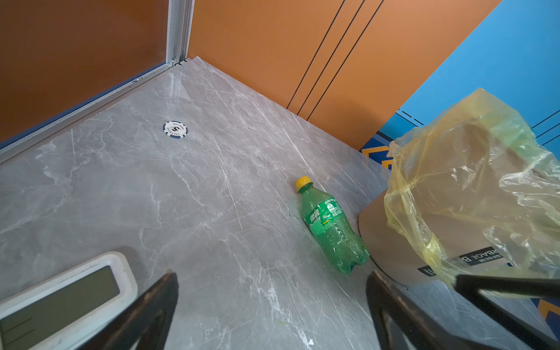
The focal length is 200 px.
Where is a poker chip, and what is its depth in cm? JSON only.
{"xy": [176, 129], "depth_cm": 35.4}
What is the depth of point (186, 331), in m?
0.201
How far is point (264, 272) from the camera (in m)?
0.271
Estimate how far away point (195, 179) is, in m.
0.312
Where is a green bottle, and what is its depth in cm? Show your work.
Pixel: (343, 246)
Edges: (312, 233), (343, 213)
Span in pixels = sqrt((343 - 312)^2 + (233 - 213)^2) = 37 px
True span: about 5.9 cm
Distance = focal length * true span / span in pixels = 200 * 5.9 / 37 = 31.9 cm
